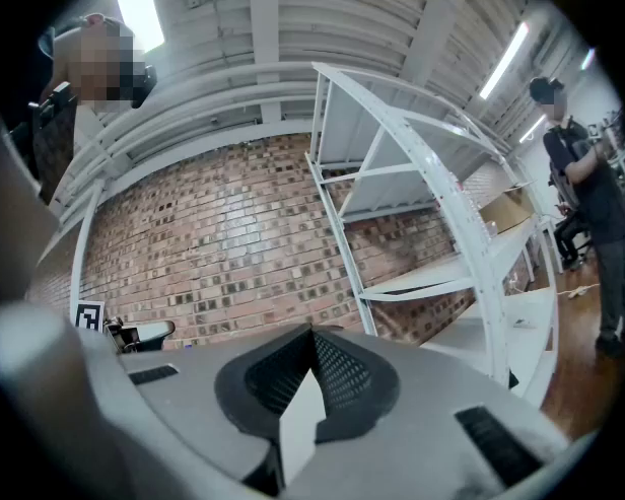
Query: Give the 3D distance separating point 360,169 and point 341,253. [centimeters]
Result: 41.5 cm
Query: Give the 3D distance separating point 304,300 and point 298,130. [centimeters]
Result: 140.1 cm
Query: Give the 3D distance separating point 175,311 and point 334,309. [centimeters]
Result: 87.0 cm
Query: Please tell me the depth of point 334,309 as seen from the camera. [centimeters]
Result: 73.6 cm
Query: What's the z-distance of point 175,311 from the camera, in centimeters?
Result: 63.6 cm
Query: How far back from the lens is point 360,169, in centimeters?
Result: 51.5 cm
